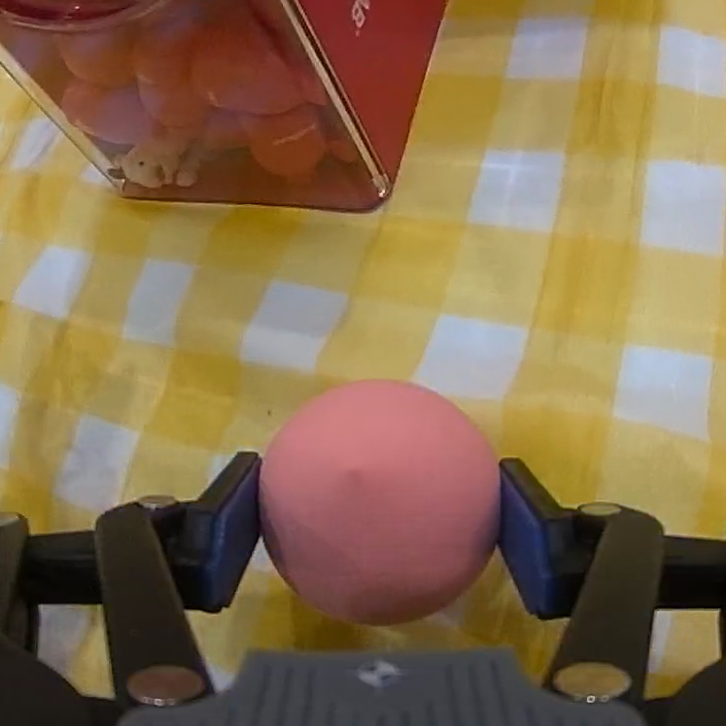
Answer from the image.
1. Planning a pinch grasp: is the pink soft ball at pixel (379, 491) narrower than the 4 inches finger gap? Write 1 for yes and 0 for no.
1
